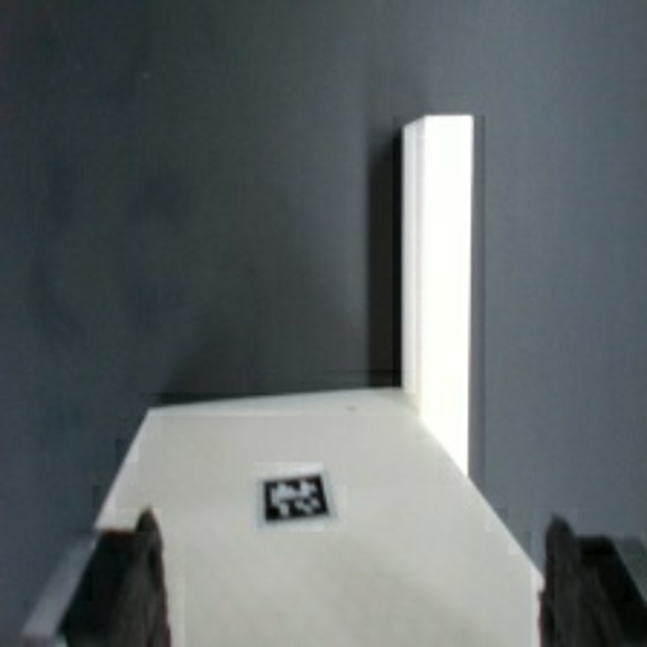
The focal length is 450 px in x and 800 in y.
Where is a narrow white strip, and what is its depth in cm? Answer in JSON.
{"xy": [440, 275], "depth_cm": 19.6}
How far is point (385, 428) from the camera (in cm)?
19.0
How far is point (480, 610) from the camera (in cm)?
11.3
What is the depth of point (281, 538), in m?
0.134
